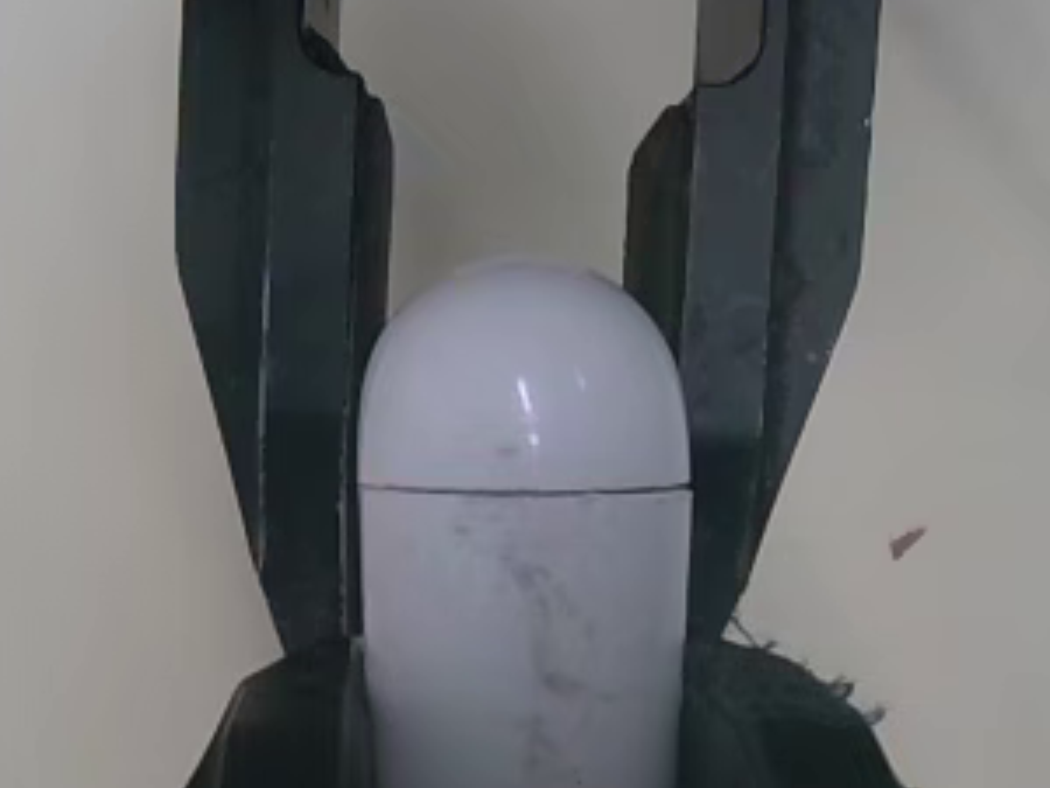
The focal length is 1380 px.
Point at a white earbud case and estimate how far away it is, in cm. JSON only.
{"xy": [523, 632], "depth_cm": 8.0}
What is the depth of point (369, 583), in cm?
8.6
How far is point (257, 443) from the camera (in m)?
0.101
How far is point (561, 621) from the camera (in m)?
0.080
